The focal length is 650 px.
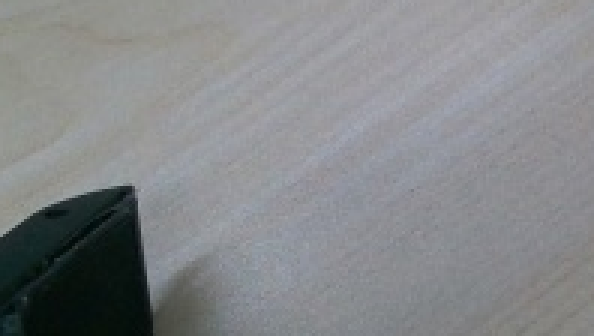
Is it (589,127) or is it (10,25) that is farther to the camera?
(10,25)

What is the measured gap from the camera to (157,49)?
12.9 cm

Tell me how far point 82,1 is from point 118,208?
0.066 metres

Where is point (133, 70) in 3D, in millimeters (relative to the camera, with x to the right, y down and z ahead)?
(-29, -18, 127)

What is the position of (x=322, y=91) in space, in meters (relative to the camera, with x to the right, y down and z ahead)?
(0.005, -0.014, 0.119)

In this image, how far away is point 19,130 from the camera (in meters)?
0.125

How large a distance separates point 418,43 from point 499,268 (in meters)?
0.046

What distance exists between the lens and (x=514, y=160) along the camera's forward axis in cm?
10.8

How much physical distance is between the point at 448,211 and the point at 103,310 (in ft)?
0.178

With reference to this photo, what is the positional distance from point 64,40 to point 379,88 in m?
0.061

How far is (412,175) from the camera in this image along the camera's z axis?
0.109 meters

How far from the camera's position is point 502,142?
11.0 cm

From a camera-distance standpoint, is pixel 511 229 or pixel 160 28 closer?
pixel 511 229

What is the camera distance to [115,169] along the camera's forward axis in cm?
11.8

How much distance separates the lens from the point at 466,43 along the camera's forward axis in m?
0.120

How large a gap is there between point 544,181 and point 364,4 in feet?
0.163

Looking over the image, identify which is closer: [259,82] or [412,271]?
[412,271]

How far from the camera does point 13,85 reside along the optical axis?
0.424 feet

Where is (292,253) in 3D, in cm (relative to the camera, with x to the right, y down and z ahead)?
(0.0, 1.4, 10.7)

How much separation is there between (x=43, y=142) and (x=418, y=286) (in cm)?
7.0

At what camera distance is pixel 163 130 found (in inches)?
4.75
